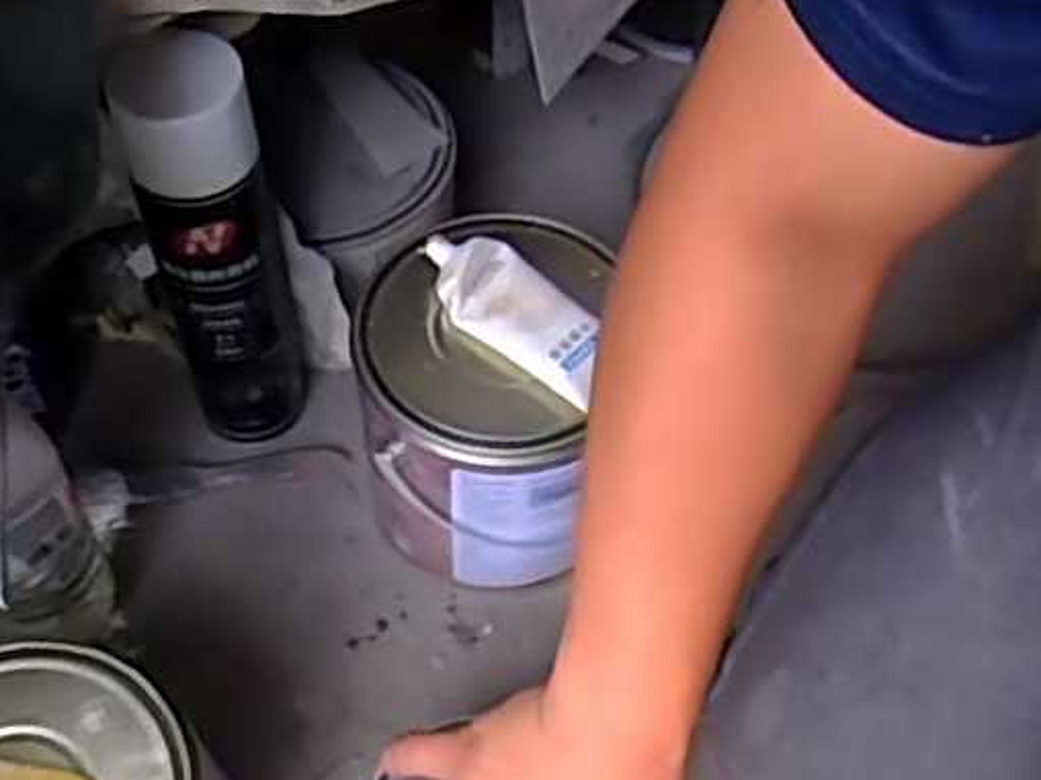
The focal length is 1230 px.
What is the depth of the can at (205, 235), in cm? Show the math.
Edge pixels: (161, 30), (263, 440)
Actual size ≈ 22.6 cm
Size in the image = sqrt((263 - 161)^2 + (440 - 30)^2) = 422 px
Distance = focal length * actual size / size in the image = 1230 * 22.6 / 422 = 65.9 cm
